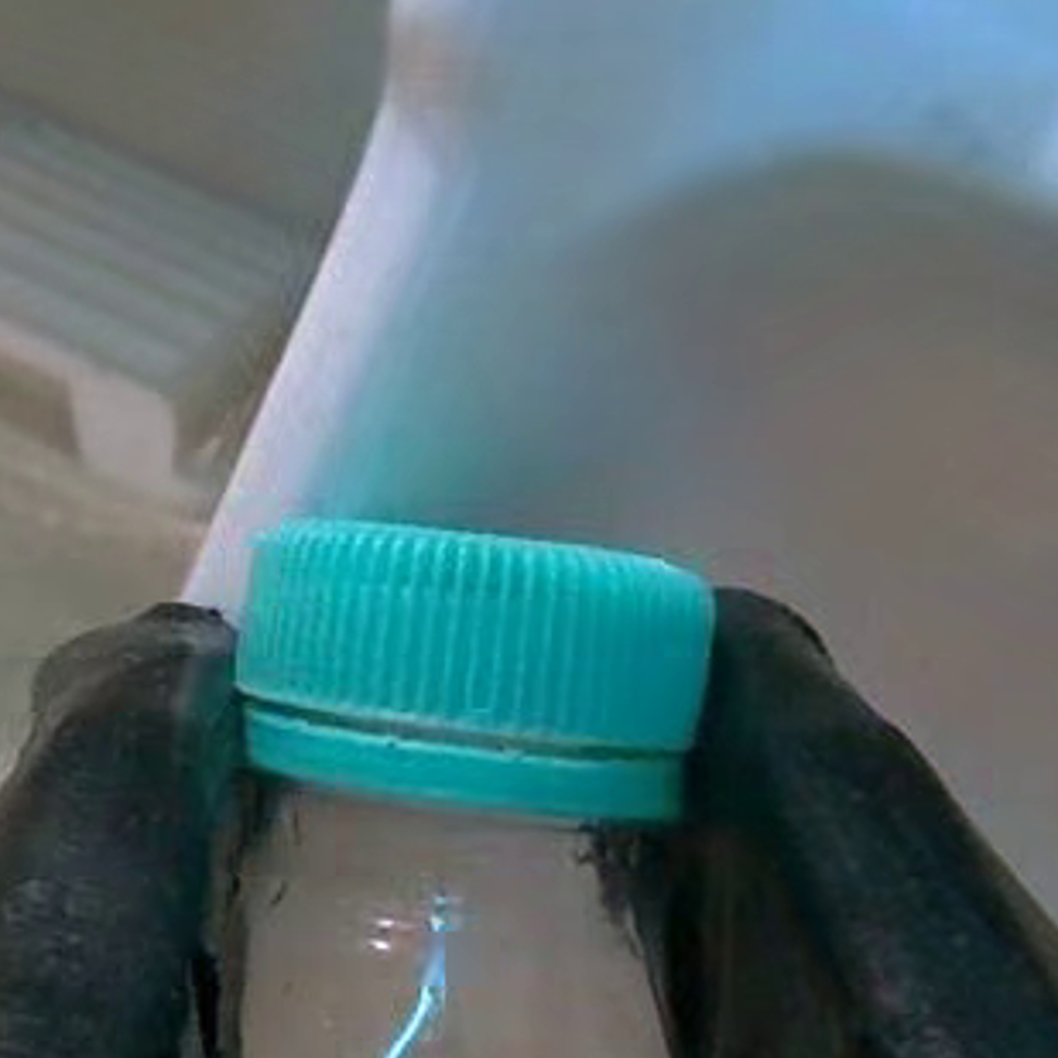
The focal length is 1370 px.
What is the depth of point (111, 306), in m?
0.334
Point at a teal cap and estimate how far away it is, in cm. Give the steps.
Location: (416, 662)
Opposite edges: (240, 641), (699, 698)
Apparent size = sqrt((699 - 240)^2 + (698 - 641)^2) = 463 px
True size: about 2.9 cm
Depth = focal length * true size / apparent size = 1370 * 2.9 / 463 = 8.6 cm
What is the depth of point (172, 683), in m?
0.082
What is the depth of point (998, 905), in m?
0.064
